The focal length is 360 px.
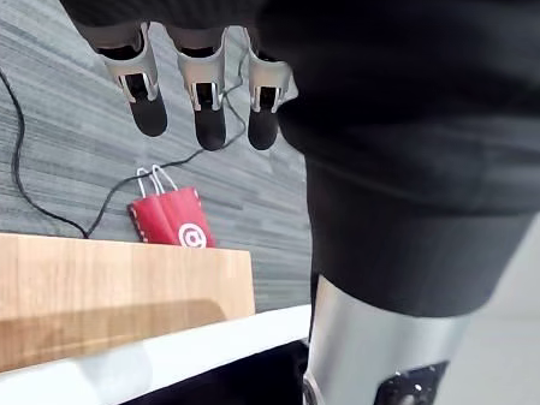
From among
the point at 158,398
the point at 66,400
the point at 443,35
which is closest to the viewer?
the point at 443,35

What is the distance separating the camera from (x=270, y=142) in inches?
7.08

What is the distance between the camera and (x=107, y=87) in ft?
2.66

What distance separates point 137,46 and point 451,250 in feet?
0.38

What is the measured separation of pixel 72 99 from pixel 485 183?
2.768 ft

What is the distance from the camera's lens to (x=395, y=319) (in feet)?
0.21

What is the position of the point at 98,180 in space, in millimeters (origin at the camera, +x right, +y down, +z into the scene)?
(-359, -46, 766)

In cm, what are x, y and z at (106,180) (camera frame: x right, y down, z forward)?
(-34.8, -4.7, 78.0)

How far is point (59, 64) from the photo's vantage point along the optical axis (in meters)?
0.73

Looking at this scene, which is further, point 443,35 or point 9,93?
point 9,93

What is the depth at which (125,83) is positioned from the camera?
146 mm

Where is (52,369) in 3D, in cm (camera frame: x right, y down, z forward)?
(-6.9, 5.3, 11.8)

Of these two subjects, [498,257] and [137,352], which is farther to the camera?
[137,352]

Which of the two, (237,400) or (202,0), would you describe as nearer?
(202,0)

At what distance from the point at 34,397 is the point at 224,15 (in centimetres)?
11.6

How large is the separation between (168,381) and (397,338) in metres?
0.10

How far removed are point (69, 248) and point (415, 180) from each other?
20.2 centimetres

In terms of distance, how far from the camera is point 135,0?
76 mm

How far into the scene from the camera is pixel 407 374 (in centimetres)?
7.0

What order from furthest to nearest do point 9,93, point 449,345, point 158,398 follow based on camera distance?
point 9,93 > point 158,398 > point 449,345

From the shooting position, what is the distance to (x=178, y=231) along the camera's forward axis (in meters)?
0.82

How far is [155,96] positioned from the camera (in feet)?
0.52
